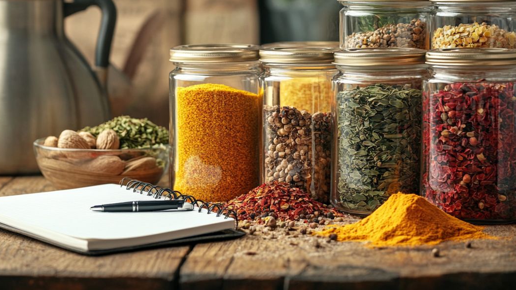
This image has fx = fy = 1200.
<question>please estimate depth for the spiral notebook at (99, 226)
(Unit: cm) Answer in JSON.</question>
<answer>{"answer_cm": 100.3}</answer>
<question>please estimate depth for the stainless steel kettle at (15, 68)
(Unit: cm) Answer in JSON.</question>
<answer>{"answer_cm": 129.6}</answer>
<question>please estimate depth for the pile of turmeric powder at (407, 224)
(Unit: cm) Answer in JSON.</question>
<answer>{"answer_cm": 100.0}</answer>
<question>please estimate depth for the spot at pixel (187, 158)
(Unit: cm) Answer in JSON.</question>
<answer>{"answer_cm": 113.0}</answer>
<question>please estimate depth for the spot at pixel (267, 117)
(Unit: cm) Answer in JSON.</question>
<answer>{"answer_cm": 112.1}</answer>
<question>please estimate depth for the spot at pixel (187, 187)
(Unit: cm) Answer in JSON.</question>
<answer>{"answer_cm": 113.2}</answer>
